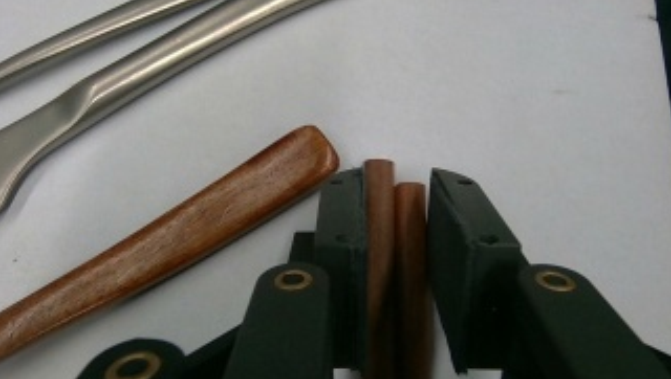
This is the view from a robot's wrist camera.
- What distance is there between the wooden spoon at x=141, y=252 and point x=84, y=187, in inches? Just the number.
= 1
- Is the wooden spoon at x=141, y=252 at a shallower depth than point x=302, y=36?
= yes
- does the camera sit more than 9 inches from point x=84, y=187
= no
